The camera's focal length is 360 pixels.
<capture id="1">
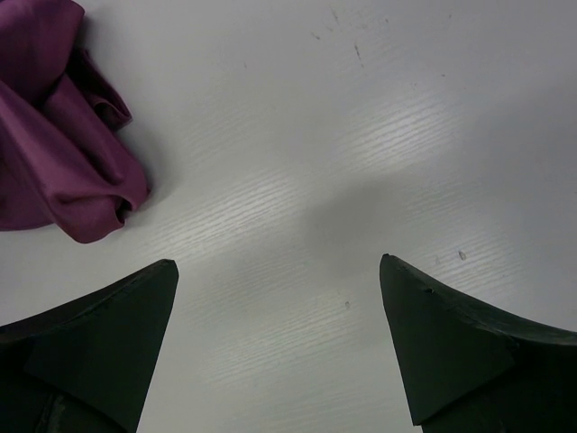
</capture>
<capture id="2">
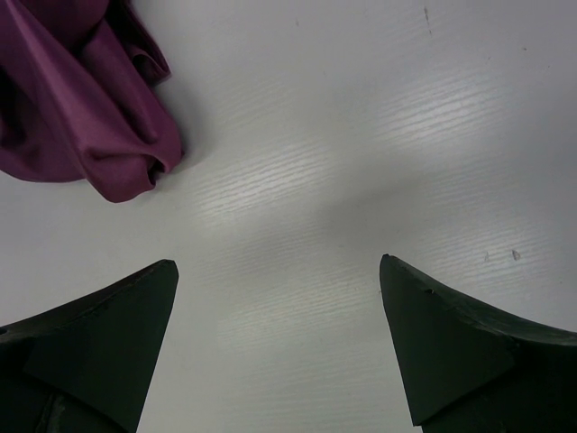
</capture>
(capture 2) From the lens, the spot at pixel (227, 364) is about 31 centimeters away.
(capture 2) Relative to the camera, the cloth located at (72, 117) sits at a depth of 22 centimeters.
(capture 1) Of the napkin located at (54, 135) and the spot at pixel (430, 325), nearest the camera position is the spot at pixel (430, 325).
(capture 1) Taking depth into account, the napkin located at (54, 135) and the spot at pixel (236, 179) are 13 centimeters apart.
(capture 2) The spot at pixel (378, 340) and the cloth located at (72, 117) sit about 26 centimeters from each other.
